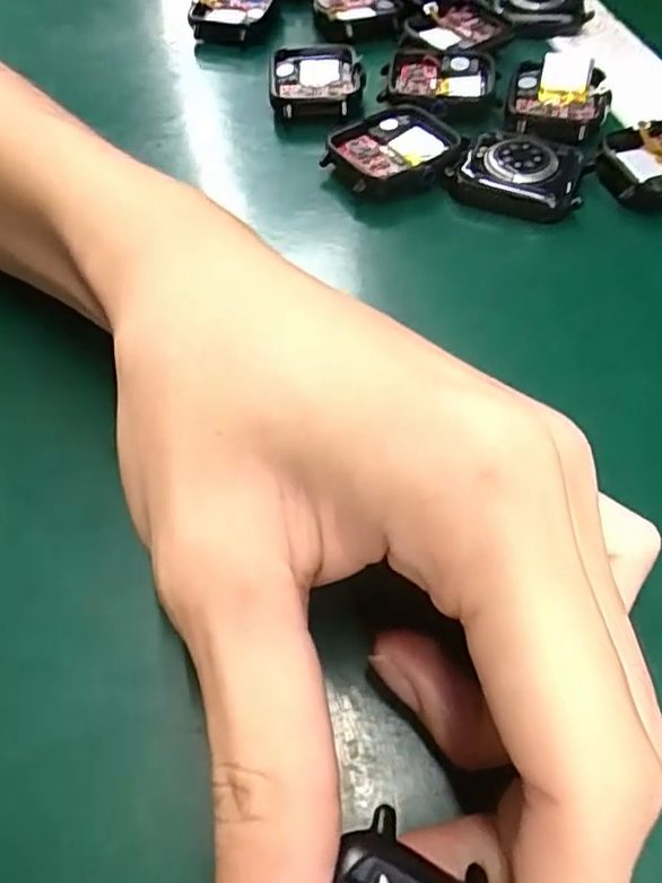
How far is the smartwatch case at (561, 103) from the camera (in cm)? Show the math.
Edges: (506, 98), (611, 98)
True size ~ 4.1 cm
Apparent size = 611 - 506 = 105 px
Focal length ~ 660 px
Distance = focal length * true size / apparent size = 660 * 4.1 / 105 = 25.8 cm
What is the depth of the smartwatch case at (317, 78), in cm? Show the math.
Edges: (268, 83), (365, 83)
True size ~ 4.0 cm
Apparent size = 365 - 268 = 97 px
Distance = focal length * true size / apparent size = 660 * 4.0 / 97 = 27.2 cm
